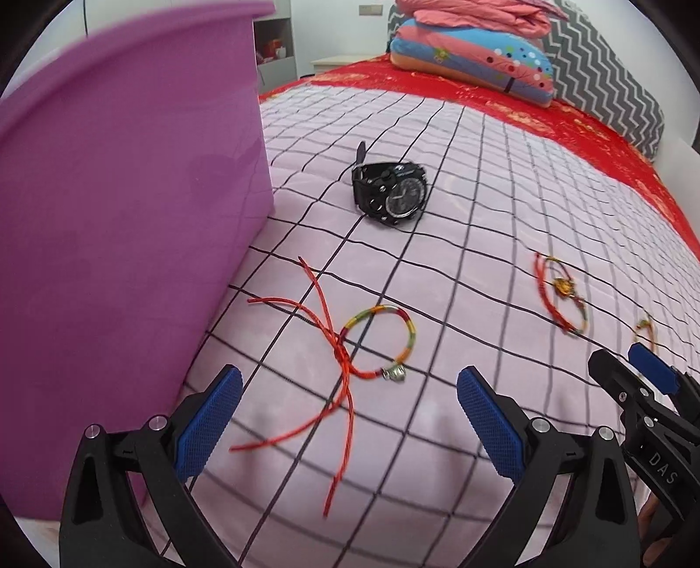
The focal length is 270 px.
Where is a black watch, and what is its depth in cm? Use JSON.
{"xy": [390, 192], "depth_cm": 20.0}
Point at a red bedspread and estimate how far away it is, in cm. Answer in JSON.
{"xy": [545, 121], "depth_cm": 54.3}
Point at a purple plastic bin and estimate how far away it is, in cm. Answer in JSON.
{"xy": [137, 188], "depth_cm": 7.9}
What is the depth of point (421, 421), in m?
0.137
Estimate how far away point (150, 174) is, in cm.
8.4
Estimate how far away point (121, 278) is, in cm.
8.4
